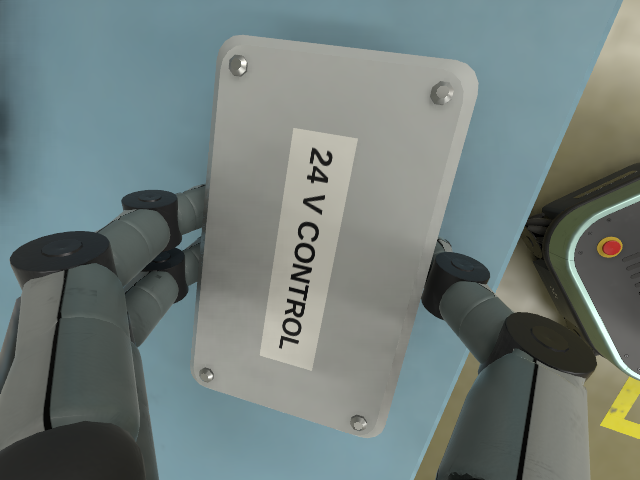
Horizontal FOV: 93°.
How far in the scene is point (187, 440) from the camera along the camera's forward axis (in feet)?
0.75

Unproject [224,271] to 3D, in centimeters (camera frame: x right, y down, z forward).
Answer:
(-3.4, 1.1, 10.7)

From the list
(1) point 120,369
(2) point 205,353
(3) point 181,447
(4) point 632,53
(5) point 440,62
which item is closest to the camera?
(1) point 120,369

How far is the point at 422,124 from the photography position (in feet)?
0.28

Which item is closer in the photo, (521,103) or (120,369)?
(120,369)

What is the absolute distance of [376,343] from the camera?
10.1 centimetres

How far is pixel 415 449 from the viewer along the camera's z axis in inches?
7.49

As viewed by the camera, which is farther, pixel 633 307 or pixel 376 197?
pixel 633 307

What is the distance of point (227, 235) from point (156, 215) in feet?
0.07

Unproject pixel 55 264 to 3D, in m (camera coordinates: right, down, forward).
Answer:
(-0.055, 0.005, 0.063)

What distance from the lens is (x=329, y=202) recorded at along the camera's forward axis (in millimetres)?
94

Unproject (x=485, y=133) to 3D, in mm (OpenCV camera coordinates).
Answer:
(81, -52, 148)

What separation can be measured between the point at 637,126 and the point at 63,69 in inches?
48.14

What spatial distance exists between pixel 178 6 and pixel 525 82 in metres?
0.18

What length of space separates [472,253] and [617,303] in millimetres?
817

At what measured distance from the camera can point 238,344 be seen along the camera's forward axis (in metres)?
0.11

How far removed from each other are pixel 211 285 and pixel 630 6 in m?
1.24

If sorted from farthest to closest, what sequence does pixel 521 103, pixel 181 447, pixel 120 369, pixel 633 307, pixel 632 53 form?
1. pixel 632 53
2. pixel 633 307
3. pixel 181 447
4. pixel 521 103
5. pixel 120 369

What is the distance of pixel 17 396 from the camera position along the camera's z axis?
0.04 m

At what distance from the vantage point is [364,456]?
0.20m

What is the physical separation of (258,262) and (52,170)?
7.89 inches

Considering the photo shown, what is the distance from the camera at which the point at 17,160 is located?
211mm
